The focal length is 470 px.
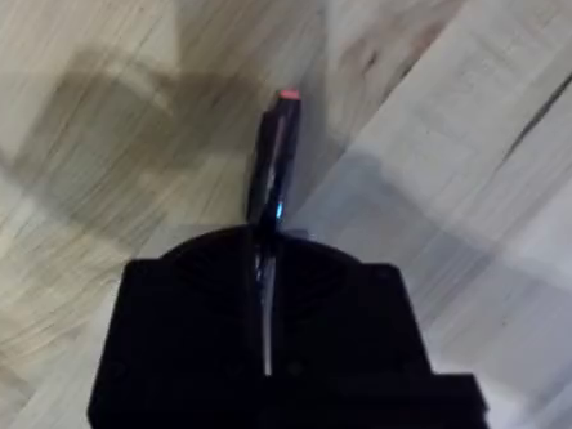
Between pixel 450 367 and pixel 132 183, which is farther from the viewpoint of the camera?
pixel 450 367

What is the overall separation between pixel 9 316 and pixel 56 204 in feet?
0.196

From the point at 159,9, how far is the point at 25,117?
0.223ft

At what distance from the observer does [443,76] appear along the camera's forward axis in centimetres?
19.4

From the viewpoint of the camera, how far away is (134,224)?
0.200 m

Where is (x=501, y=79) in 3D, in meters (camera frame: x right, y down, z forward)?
(0.089, -0.056, 0.198)

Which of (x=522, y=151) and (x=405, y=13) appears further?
(x=522, y=151)

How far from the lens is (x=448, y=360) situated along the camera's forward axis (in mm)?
245

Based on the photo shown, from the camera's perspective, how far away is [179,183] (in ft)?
0.643

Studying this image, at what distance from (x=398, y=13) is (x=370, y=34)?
13mm

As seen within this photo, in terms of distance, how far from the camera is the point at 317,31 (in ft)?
0.597

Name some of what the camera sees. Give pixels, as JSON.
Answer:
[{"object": "slim black pen", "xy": [272, 157]}]

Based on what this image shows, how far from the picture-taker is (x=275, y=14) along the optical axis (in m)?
0.178

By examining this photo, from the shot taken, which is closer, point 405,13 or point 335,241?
point 405,13

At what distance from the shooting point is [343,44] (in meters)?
0.185

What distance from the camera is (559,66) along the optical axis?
0.652 ft

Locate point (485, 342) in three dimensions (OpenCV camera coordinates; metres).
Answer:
(0.099, 0.064, 0.244)

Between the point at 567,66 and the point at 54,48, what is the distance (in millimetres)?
205
